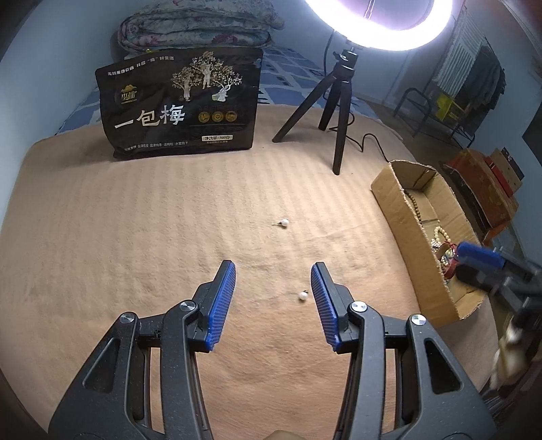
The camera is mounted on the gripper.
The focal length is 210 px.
Does the camera see point (250, 235) at a greater distance than point (329, 129)? Write 1 for yes and 0 for no.

0

Say which is more distant from the camera: point (164, 298) or point (351, 224).

Point (351, 224), by depth.

Who's closer to the camera, point (401, 90) or point (256, 65)?

Going with point (256, 65).

The black snack bag at (183, 105): more than 0.4 meters from the lens or not? Write 1 for yes and 0 for no.

0

From the camera, how far is the cardboard box at (396, 209) (m)? Roughly is fine.

The cardboard box at (396, 209) sits about 0.26 meters away.

